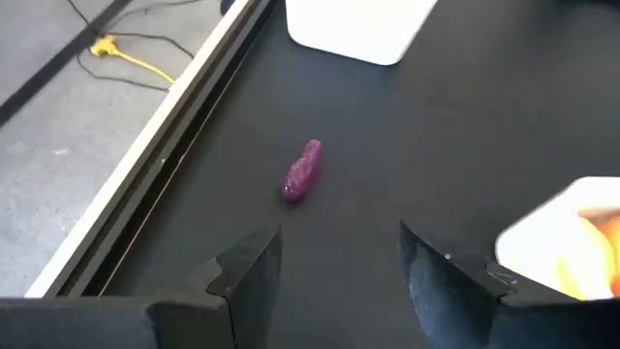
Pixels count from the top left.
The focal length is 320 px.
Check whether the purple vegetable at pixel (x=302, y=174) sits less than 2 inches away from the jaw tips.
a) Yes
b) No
b
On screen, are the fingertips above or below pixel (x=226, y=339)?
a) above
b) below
a
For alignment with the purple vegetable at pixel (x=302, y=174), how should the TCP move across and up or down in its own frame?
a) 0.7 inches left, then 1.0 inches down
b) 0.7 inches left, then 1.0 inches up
a
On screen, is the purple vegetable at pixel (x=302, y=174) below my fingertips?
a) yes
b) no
b
